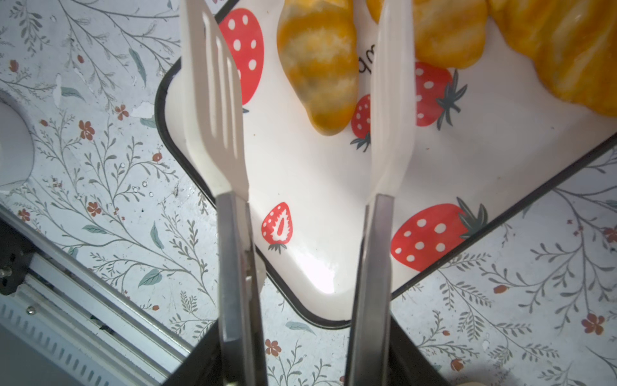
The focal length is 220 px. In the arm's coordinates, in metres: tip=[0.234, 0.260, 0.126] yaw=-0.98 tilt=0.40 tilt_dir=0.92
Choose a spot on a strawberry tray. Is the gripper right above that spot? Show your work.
Strawberry tray: at (504, 141)
Spot straight below the gripper: (322, 236)
Gap right in the picture ≈ 0.146 m
Gap up in the picture ≈ 0.081 m
Picture right, in the arm's axes = (cos(yaw), sin(yaw)) = (cos(-0.98), sin(-0.98)) = (0.557, -0.830)
Picture up, in the arm's axes = (-sin(yaw), cos(yaw)) = (0.830, 0.557)
Move = gap right × picture right + gap up × picture up = 0.146 × (0.557, -0.830) + 0.081 × (0.830, 0.557) = (0.149, -0.076) m
New position = tip + move = (0.234, 0.260) + (0.149, -0.076) = (0.383, 0.184) m
Length of the move = √(0.149² + (-0.076)²) = 0.167 m
Lined up (within 0.02 m)? 0.167 ≥ 0.02, so no
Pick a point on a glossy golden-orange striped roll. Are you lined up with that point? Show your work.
Glossy golden-orange striped roll: at (316, 34)
Spot straight below the gripper: (322, 236)
Gap right in the picture ≈ -0.004 m
Gap up in the picture ≈ 0.145 m
Picture right, in the arm's axes = (cos(yaw), sin(yaw)) = (cos(-0.98), sin(-0.98)) = (0.557, -0.830)
Picture up, in the arm's axes = (-sin(yaw), cos(yaw)) = (0.830, 0.557)
Move = gap right × picture right + gap up × picture up = -0.004 × (0.557, -0.830) + 0.145 × (0.830, 0.557) = (0.118, 0.084) m
New position = tip + move = (0.234, 0.260) + (0.118, 0.084) = (0.352, 0.344) m
Length of the move = √(0.118² + 0.084²) = 0.145 m
Lined up (within 0.02 m)? 0.145 ≥ 0.02, so no
